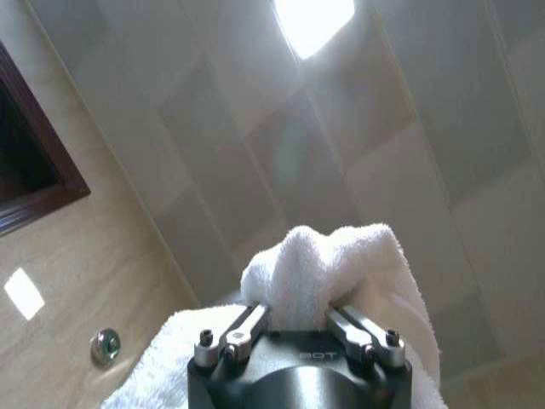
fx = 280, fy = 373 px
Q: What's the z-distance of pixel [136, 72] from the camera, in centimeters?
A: 117.2cm.
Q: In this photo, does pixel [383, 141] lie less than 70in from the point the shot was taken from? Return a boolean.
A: True
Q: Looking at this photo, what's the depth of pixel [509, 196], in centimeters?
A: 105.0cm.
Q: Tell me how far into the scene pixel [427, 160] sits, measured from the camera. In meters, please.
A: 1.061m.
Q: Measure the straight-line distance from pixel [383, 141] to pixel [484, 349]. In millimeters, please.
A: 829mm.
